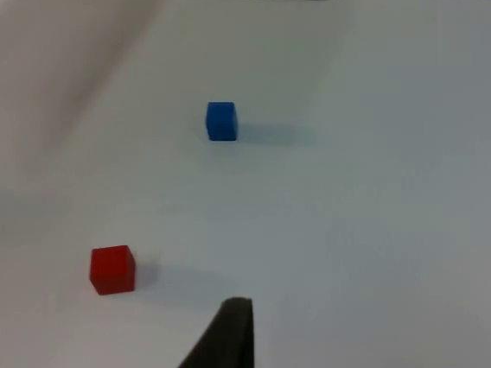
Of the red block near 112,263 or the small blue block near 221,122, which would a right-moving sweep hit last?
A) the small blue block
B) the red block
A)
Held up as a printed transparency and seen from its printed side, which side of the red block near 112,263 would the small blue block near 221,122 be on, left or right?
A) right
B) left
A)
